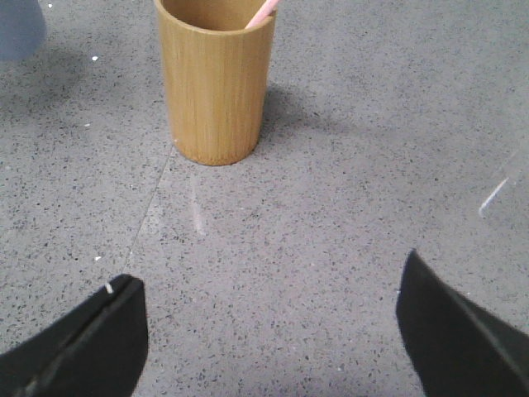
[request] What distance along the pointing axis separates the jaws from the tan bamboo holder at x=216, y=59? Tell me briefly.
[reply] Looks like 7.0 inches.
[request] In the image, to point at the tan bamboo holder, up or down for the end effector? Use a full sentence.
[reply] Shift up, then it points at the tan bamboo holder.
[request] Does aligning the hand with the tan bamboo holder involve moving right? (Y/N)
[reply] N
